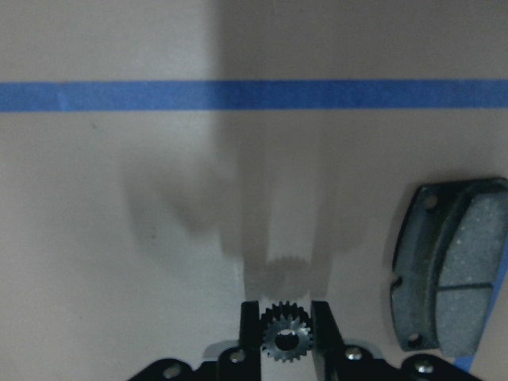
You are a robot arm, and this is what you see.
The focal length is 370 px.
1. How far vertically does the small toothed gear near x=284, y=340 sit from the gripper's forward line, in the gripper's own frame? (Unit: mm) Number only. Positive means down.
2
